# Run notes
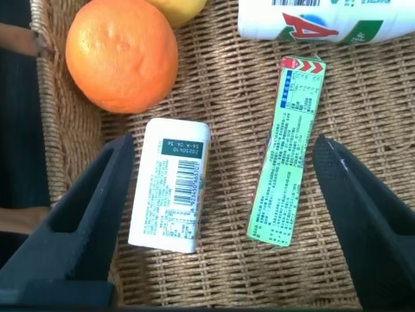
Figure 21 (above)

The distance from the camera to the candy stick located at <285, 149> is 18.8 cm.
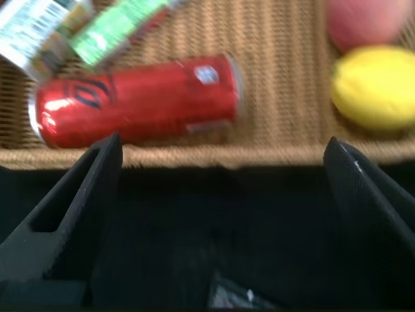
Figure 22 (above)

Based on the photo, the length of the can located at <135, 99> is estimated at 15.7 cm.
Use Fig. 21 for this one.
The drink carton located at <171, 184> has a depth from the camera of 17.0 cm.
